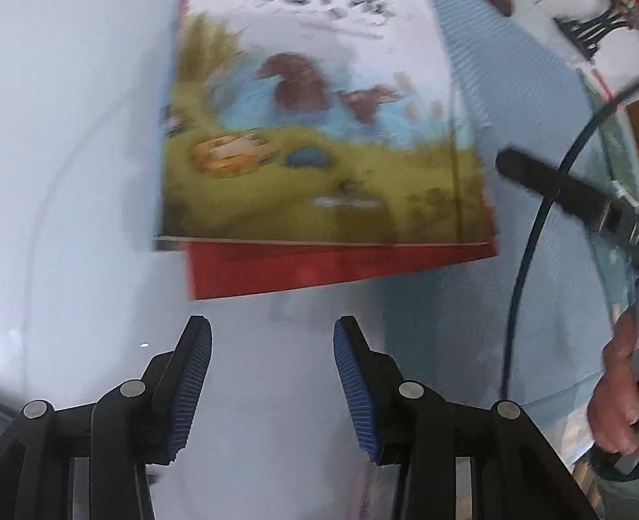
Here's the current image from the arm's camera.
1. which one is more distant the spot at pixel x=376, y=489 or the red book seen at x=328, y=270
The spot at pixel x=376, y=489 lies farther out.
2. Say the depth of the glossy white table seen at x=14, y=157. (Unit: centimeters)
About 12.8 cm from the camera.
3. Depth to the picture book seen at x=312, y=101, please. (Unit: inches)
5.6 in.
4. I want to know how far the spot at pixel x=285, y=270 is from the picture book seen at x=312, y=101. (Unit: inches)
3.0 in or so.
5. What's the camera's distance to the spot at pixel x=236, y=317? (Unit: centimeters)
Looks like 16.8 cm.
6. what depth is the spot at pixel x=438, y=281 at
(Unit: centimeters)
21.1 cm, roughly.
